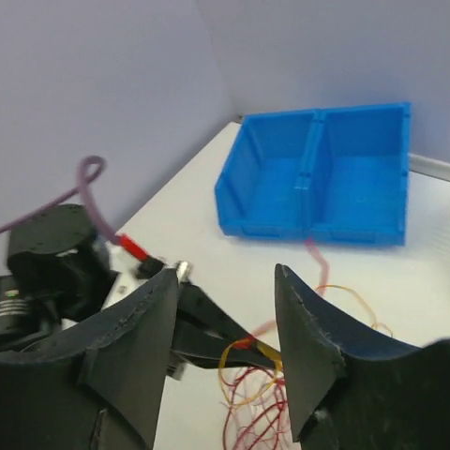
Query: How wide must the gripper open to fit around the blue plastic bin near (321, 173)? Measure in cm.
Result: 30.0 centimeters.
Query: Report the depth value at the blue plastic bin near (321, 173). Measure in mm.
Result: 648 millimeters.
